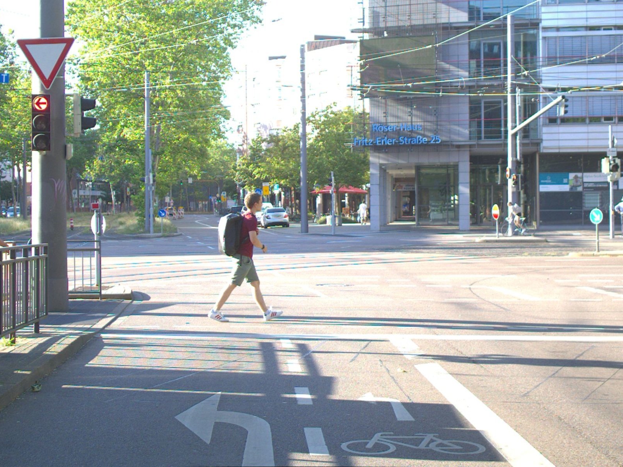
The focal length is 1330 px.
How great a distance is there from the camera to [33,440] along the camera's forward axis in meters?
8.59

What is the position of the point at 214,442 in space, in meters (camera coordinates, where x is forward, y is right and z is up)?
(8.60, -0.62, -1.34)

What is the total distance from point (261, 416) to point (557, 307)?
11.9 meters

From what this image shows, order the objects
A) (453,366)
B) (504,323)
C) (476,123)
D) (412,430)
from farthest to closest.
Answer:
(476,123) → (504,323) → (453,366) → (412,430)

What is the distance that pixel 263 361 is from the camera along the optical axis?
13.1 meters

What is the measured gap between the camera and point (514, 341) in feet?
50.8

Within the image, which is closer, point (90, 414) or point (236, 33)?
point (90, 414)

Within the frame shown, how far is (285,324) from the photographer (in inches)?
686

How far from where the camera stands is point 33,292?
14132mm

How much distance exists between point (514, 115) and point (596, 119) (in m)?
4.65

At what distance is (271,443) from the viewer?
28.2ft

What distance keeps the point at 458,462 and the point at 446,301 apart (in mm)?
13743

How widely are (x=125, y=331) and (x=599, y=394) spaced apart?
22.1 ft

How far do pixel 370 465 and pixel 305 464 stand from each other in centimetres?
39

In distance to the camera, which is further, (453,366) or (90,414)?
(453,366)

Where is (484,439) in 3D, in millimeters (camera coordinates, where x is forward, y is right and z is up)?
(8718, 1130, -1331)

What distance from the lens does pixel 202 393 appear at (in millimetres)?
10817

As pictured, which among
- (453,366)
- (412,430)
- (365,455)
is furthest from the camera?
(453,366)

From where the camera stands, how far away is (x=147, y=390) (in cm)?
1096

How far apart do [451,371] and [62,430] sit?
4638mm

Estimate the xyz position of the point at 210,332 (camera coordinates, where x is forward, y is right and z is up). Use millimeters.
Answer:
(16196, -1225, -1194)

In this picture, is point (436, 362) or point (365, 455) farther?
point (436, 362)

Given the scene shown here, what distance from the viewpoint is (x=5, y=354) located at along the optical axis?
12614 millimetres
